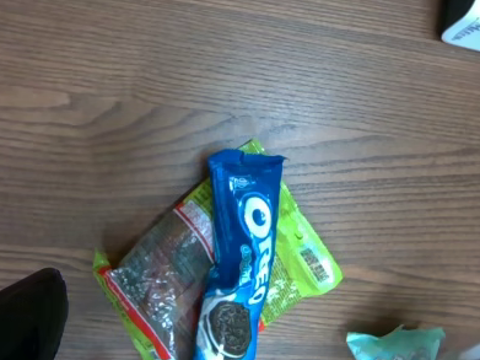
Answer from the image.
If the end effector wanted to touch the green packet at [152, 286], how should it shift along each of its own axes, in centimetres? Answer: 8.7 cm left; 14.6 cm down; 14.8 cm forward
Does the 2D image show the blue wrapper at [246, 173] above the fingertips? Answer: yes
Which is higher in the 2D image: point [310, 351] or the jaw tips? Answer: the jaw tips
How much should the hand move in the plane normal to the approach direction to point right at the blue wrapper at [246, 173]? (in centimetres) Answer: 1.8 cm left; 6.9 cm down
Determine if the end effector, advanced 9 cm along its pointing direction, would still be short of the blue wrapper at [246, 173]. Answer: yes
